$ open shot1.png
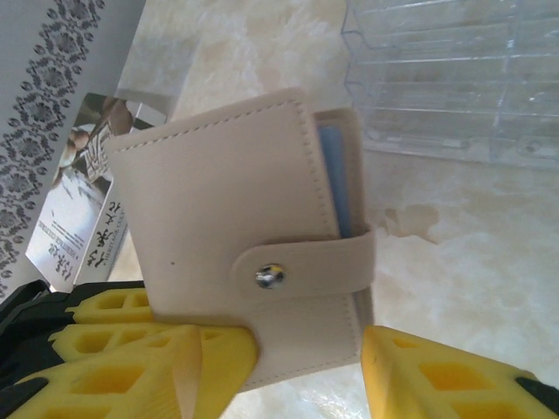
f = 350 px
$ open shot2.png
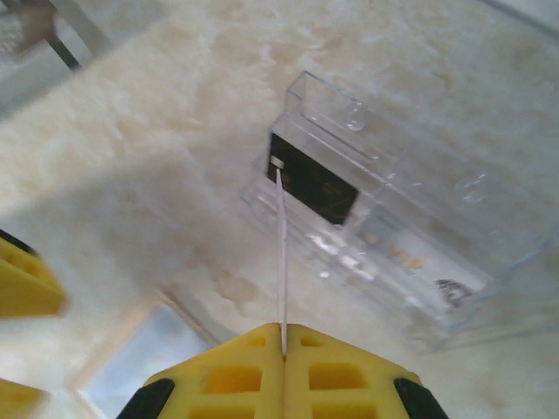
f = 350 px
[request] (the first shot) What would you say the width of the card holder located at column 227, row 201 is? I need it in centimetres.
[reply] Just about 7.9 cm.
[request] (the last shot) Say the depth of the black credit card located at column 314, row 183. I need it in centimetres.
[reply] Around 26.5 cm.
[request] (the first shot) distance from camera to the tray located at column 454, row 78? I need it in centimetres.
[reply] It's 25.7 cm away.
